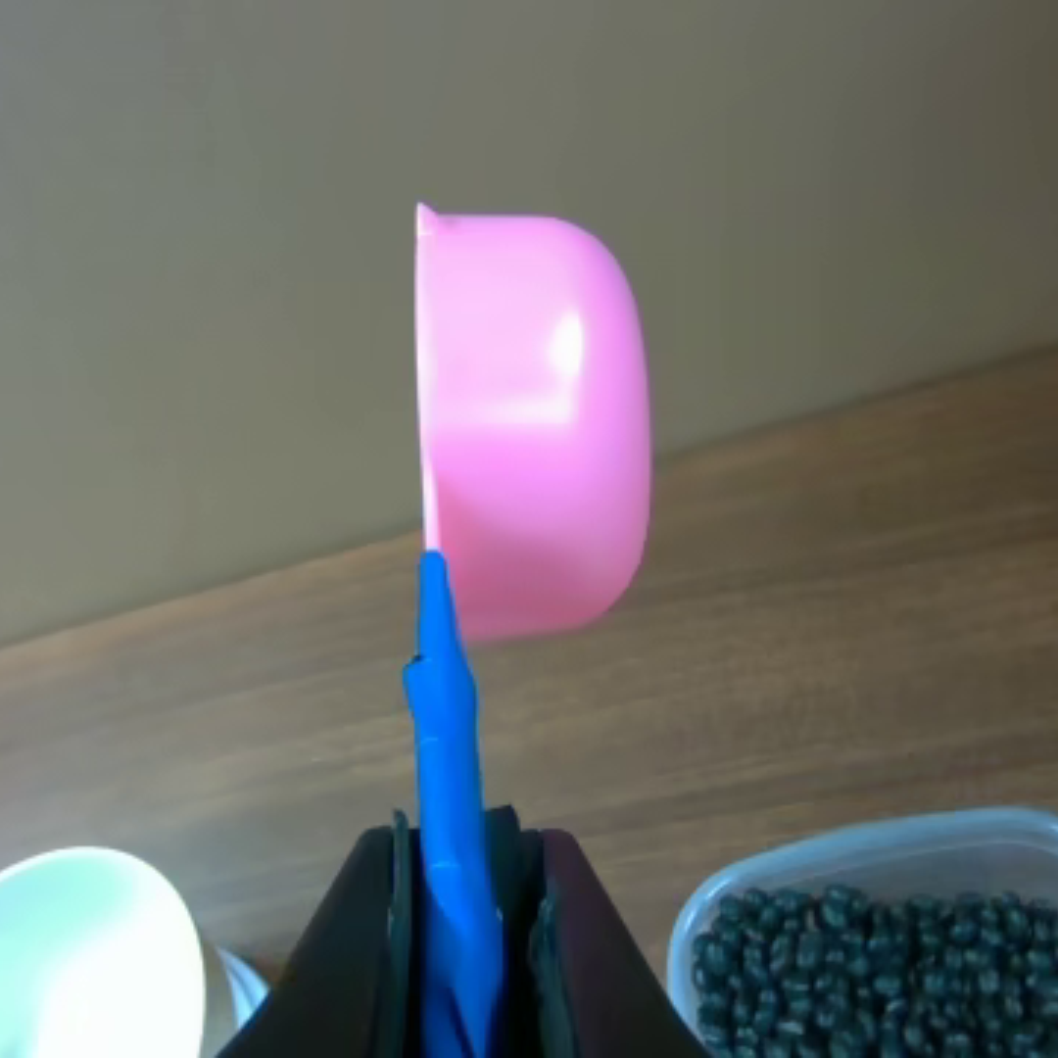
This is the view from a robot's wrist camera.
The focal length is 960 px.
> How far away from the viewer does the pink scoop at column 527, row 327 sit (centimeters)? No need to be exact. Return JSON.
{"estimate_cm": 13}
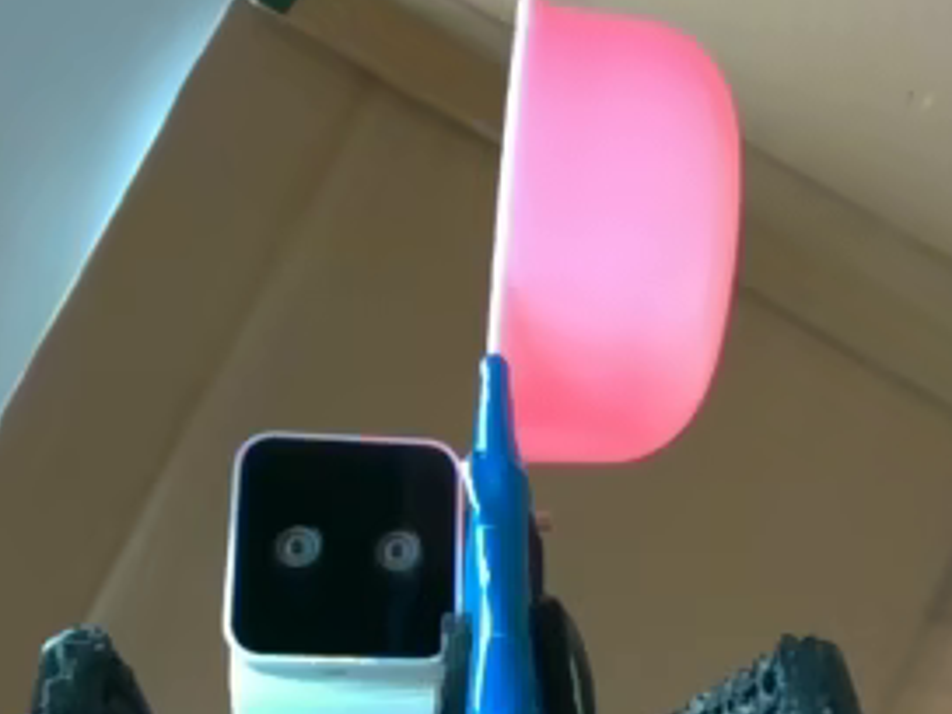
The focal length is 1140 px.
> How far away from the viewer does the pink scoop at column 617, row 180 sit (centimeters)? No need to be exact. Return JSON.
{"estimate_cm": 14}
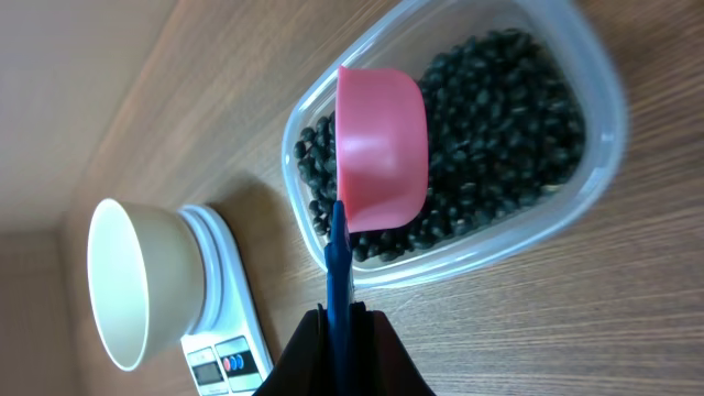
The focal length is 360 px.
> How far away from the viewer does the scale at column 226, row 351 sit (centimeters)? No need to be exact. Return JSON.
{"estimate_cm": 37}
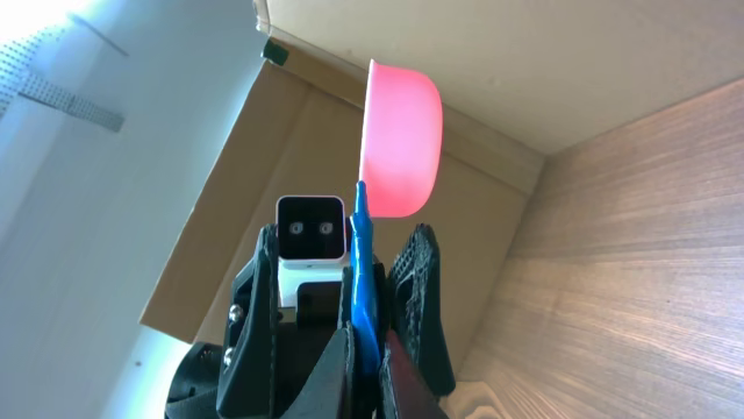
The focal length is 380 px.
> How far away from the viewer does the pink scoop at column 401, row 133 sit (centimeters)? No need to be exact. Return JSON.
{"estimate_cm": 15}
